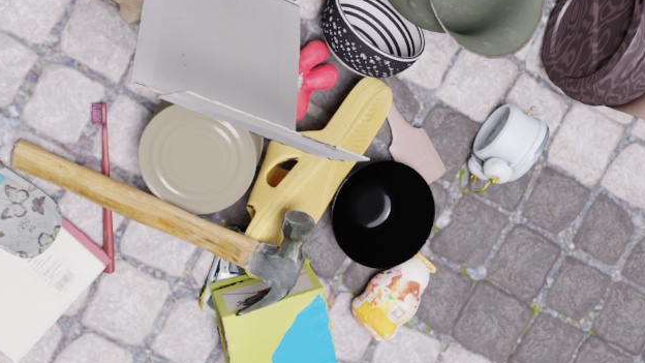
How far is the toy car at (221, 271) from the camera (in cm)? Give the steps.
Edges: (234, 225), (202, 308)
Physical span ≈ 10.1 cm
Span in pixels = sqrt((234 - 202)^2 + (308 - 225)^2) = 89 px
Focal length ≈ 950 px
Distance = focal length * physical span / span in pixels = 950 * 10.1 / 89 = 107.8 cm
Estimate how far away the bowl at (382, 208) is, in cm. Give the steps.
Edges: (381, 160), (381, 270)
Physical span ≈ 12.7 cm
Span in pixels = 270 - 160 = 110 px
Distance = focal length * physical span / span in pixels = 950 * 12.7 / 110 = 109.7 cm
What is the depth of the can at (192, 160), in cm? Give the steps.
Edges: (138, 142), (253, 181)
Physical span ≈ 12.9 cm
Span in pixels = sqrt((253 - 138)^2 + (181 - 142)^2) = 121 px
Distance = focal length * physical span / span in pixels = 950 * 12.9 / 121 = 101.3 cm
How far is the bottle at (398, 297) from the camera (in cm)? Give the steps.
Edges: (363, 326), (429, 260)
Physical span ≈ 10.9 cm
Span in pixels = sqrt((429 - 363)^2 + (326 - 260)^2) = 93 px
Distance = focal length * physical span / span in pixels = 950 * 10.9 / 93 = 111.3 cm
